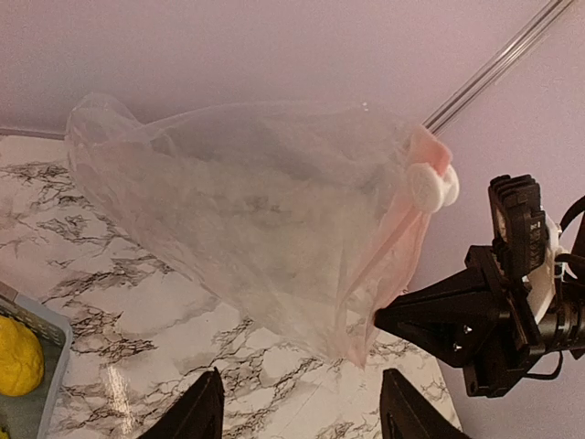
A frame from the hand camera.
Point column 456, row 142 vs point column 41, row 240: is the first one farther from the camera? Yep.
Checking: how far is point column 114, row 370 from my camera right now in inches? Maybe 11 in.
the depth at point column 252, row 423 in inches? Somewhere near 13 in.
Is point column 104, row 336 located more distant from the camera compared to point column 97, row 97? Nope.
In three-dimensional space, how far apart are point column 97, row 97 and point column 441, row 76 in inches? 26 in or so.
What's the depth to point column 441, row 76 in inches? Point column 441, row 76 sits about 22 in away.
